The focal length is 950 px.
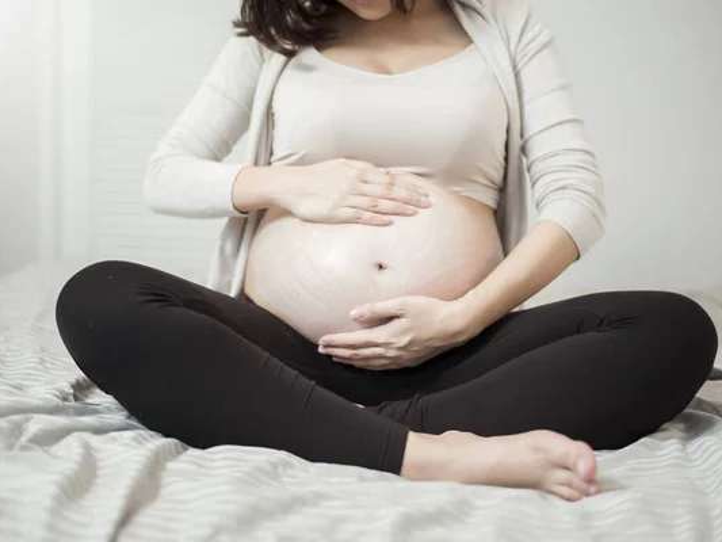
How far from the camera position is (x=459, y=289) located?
3.81 ft

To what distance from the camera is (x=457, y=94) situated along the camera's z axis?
49.4 inches

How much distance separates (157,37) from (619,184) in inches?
53.6

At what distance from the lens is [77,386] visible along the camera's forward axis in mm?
1146

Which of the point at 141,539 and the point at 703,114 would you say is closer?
the point at 141,539

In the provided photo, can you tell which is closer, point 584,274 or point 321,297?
point 321,297

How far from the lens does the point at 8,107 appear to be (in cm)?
274

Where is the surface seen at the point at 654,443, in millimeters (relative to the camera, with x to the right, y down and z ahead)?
(300, 176, 963)

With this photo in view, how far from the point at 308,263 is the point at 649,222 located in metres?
1.69

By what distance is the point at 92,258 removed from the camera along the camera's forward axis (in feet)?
8.91

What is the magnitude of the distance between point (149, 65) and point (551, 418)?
206cm

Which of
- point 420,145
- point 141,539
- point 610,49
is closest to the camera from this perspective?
point 141,539

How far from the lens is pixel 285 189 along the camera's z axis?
1.19 m

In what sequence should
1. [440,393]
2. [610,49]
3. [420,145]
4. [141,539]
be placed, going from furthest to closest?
[610,49] > [420,145] > [440,393] > [141,539]

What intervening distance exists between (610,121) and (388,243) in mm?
1607

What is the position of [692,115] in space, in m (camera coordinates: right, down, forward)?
(0.90, -0.42, 2.56)

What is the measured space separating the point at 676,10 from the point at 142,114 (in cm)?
150

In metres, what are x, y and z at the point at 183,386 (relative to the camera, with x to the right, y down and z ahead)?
(-0.17, 0.11, 0.91)

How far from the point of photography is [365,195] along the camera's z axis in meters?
1.17

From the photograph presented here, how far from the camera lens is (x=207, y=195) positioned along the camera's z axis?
123 centimetres

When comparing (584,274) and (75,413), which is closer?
(75,413)

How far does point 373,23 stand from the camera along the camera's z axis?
4.52 feet

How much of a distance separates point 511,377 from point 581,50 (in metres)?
1.79
